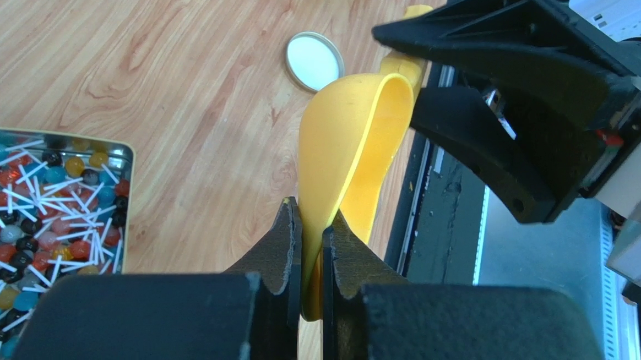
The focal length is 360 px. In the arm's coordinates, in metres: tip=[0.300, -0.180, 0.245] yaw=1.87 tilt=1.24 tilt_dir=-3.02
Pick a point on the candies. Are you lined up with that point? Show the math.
Candies: at (37, 212)
Going straight down, the gripper lands at: (206, 252)
Offset right in the image ≈ -0.140 m
Offset up in the image ≈ 0.023 m
Image right, in the arm's axes = (cos(yaw), sin(yaw)) = (cos(1.87), sin(1.87)) = (-0.295, 0.956)
Image up, in the arm's axes = (-sin(yaw), cos(yaw)) = (-0.956, -0.295)
Move = offset right * image right + offset up * image up = -0.140 * (-0.295, 0.956) + 0.023 * (-0.956, -0.295) = (0.019, -0.141) m
Target = tip + move = (0.300, -0.180) + (0.019, -0.141) = (0.319, -0.321) m
Length of the move = sqrt(0.019^2 + (-0.141)^2) = 0.142 m
Lined up (within 0.02 m)? 0.142 >= 0.02, so no
